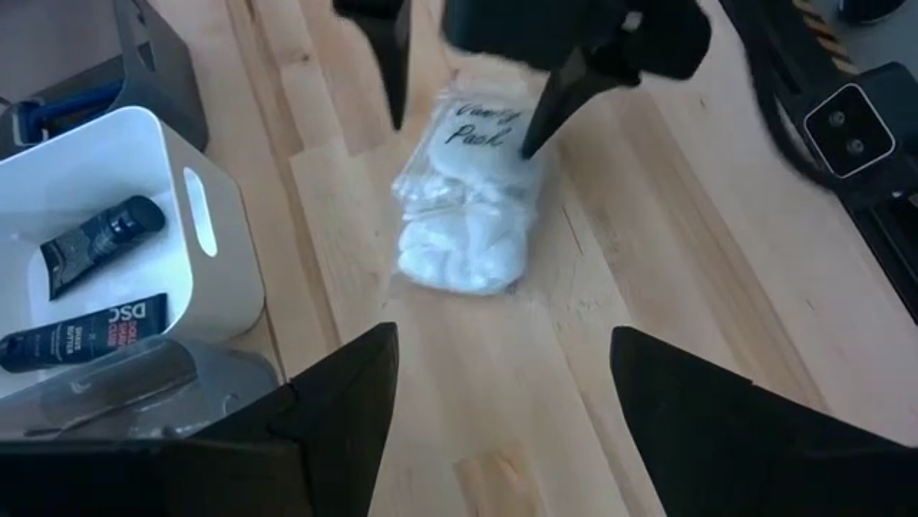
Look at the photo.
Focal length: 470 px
the packet seen at (464, 217) lateral position vs fingertips (metres)	left: 0.010
